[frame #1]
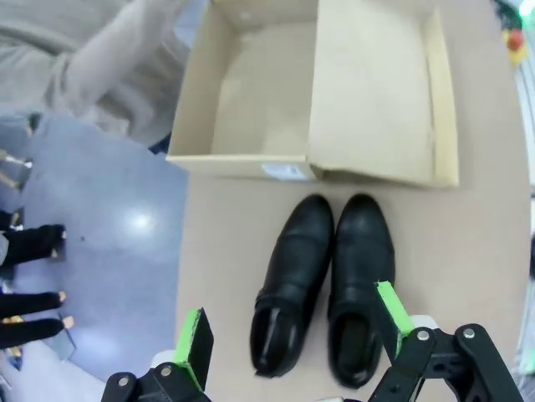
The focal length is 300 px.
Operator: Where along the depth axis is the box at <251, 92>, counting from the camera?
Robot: About 528 mm
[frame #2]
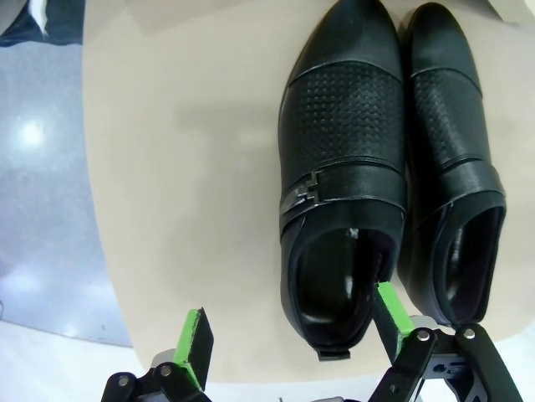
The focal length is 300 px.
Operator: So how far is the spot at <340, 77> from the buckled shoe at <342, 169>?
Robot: About 67 mm
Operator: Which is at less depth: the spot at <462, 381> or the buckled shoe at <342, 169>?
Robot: The spot at <462, 381>
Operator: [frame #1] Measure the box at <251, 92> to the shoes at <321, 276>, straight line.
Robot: About 353 mm
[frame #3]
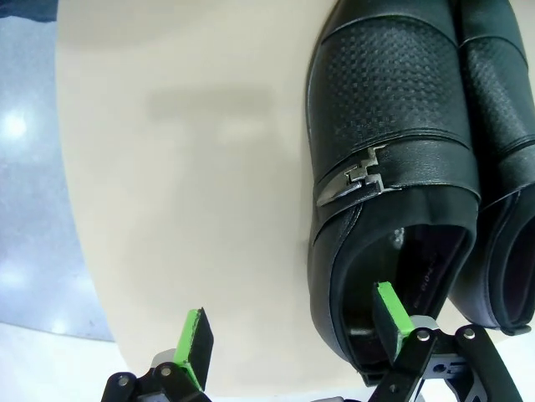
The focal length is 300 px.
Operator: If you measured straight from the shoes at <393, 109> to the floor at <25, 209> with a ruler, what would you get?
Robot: About 1487 mm
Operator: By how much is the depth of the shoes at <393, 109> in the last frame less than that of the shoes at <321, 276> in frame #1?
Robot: 276 mm
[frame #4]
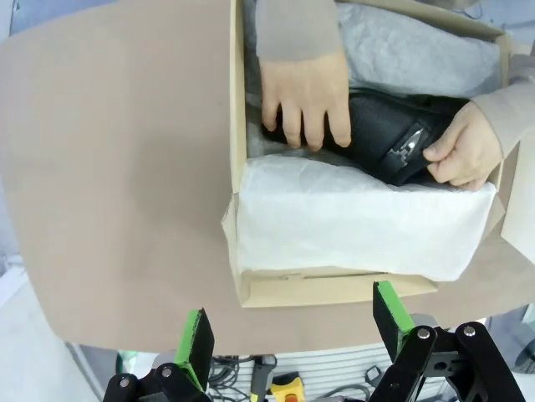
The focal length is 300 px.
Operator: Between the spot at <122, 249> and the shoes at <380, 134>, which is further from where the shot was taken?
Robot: The spot at <122, 249>
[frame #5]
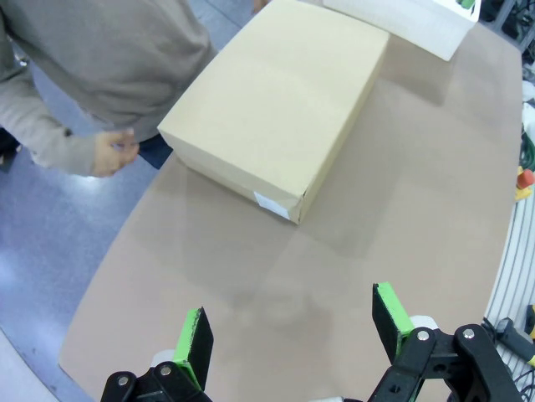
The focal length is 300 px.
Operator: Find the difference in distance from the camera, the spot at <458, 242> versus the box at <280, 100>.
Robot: About 59 mm
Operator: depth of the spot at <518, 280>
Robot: About 535 mm
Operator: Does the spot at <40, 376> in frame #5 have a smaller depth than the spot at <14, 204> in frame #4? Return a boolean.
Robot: False
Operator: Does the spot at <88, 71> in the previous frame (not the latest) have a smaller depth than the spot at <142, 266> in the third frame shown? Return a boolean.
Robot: False
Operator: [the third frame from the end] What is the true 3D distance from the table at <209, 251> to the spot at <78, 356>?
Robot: About 1696 mm
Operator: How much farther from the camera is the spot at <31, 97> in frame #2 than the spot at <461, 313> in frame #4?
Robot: 405 mm
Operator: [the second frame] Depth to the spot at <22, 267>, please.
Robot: About 1237 mm
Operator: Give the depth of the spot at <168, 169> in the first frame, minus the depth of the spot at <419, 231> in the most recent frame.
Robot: 1172 mm
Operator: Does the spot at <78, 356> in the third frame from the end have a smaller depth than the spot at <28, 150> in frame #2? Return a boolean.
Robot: False
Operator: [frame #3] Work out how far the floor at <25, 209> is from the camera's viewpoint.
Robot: About 1039 mm
